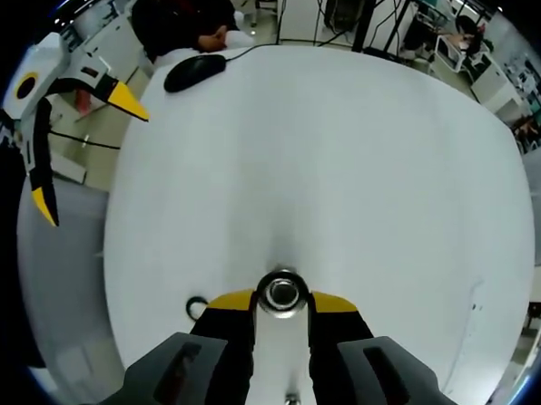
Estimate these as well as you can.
What's the z-distance of the large washer at pixel (x=282, y=292) from the camera? (in cm) Tell me briefly.
Answer: That's 12.0 centimetres.
Please tell me the depth of pixel (x=345, y=311) as seen from the camera. (in cm) Tell me briefly.
Answer: Somewhere near 7.6 centimetres.
What distance is pixel (x=418, y=236) from the camera at? (in cm) Tell me briefly.
Answer: Maybe 17.9 centimetres.
Which object, pixel (x=227, y=131) or pixel (x=347, y=239), has more distance to the camera? Tell me briefly.
Answer: My answer is pixel (x=227, y=131).
the depth at pixel (x=213, y=159)? (in cm) Tell me briefly.
Answer: I'd say 21.5 centimetres.
From this vantage point, how far off is pixel (x=394, y=177)? (in cm) Tell me briefly.
Answer: About 19.9 centimetres.
How far does pixel (x=147, y=304) lie from the point of view of this shot? (in cm) Tell me briefly.
Answer: The camera is 17.6 centimetres from pixel (x=147, y=304).
Calculate the distance from pixel (x=147, y=304) to pixel (x=213, y=159). (in cm) Tell me briefly.
Answer: They're about 19.8 centimetres apart.
